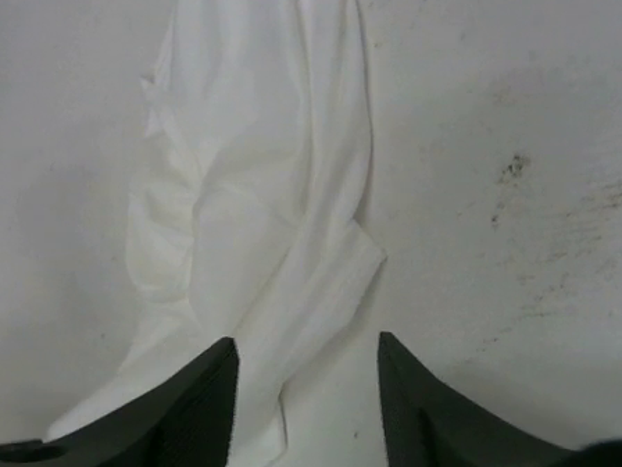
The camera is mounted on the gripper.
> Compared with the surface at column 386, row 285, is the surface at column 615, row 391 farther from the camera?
no
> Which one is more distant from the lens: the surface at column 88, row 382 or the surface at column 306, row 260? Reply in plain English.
The surface at column 88, row 382 is the farther one.
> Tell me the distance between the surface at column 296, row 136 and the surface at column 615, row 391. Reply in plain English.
About 158 millimeters, straight-line.
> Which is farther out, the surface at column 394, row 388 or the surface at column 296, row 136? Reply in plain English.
The surface at column 296, row 136, by depth.
